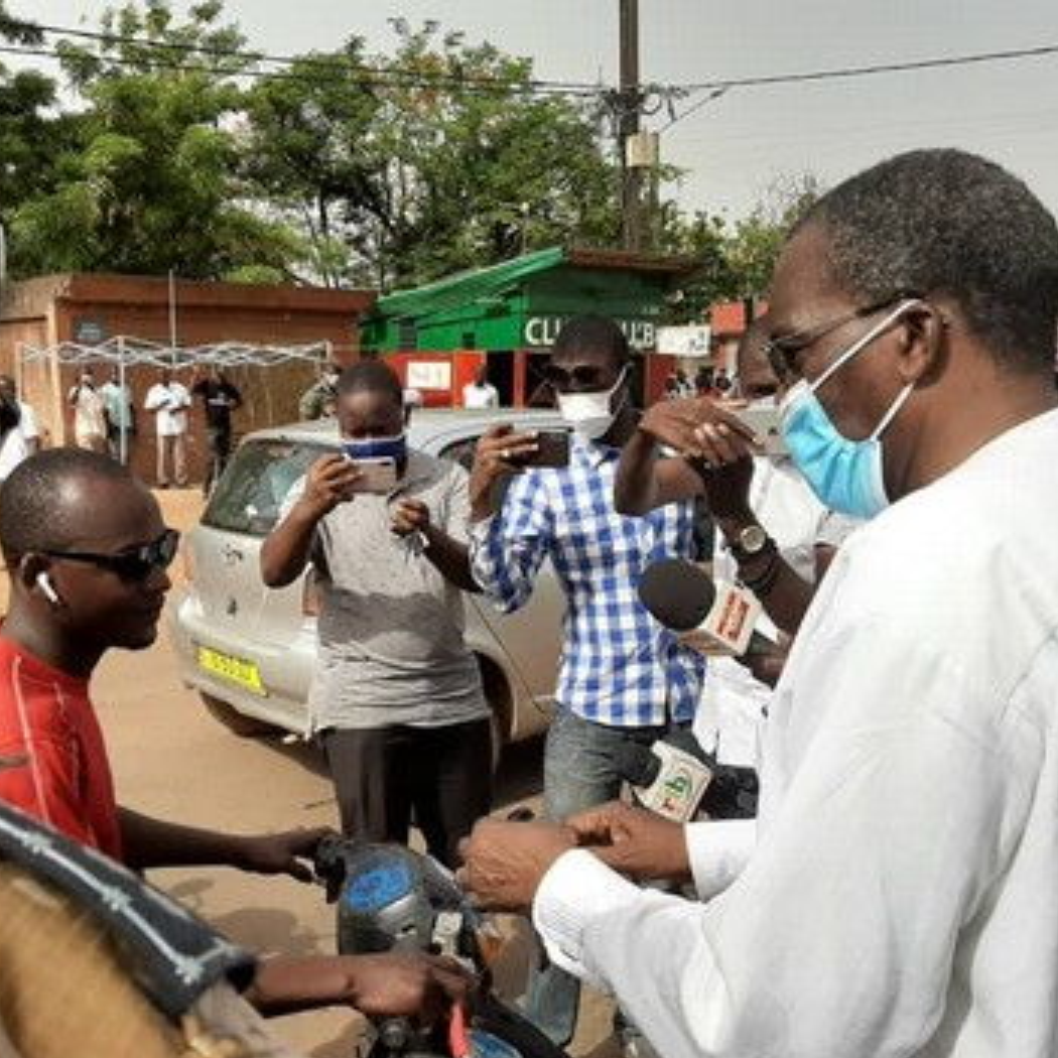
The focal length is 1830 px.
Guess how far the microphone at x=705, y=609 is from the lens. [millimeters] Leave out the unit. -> 1786
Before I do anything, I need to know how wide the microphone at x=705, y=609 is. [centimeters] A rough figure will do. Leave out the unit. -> 7
